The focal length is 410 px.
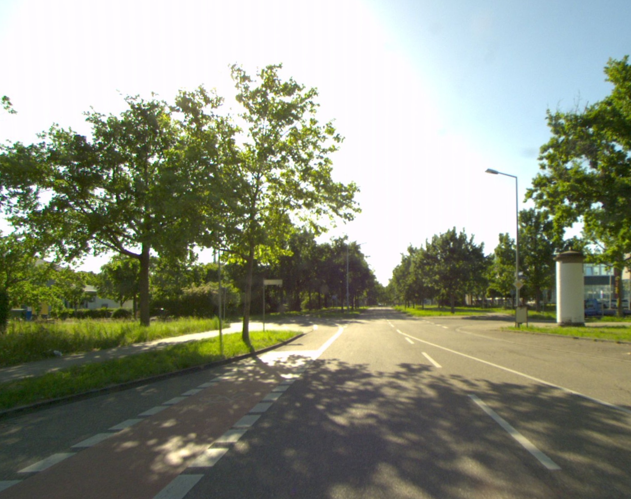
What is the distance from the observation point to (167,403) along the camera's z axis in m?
7.57

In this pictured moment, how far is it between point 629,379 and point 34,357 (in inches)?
618

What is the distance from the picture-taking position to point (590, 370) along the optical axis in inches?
354

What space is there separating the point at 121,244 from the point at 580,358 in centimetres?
2238

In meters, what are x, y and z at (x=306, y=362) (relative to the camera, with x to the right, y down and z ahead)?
(-0.19, 3.35, 11.91)

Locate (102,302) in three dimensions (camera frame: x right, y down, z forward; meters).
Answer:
(-35.93, 9.53, 74.79)

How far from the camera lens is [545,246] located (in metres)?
41.3

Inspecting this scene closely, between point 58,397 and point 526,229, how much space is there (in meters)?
47.9

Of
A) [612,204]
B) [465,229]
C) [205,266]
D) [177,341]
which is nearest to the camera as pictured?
[612,204]

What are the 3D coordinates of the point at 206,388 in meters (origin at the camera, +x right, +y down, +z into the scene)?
(-2.30, 3.03, 8.88)

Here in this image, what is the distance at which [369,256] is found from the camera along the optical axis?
72490 millimetres

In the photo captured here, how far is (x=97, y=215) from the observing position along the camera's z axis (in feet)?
64.6

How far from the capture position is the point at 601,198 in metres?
14.2

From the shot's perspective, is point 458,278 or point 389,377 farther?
point 458,278

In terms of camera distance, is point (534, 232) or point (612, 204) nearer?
point (612, 204)

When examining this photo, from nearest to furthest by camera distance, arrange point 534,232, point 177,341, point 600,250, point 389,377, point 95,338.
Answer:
point 389,377, point 95,338, point 177,341, point 600,250, point 534,232

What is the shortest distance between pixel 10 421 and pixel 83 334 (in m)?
13.1

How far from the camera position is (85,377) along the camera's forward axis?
9392 mm

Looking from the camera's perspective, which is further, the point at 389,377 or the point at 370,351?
the point at 370,351

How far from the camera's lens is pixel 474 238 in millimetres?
48827

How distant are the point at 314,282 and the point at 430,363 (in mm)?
46250

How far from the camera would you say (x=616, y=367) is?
9442 millimetres

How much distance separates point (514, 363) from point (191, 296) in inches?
1408
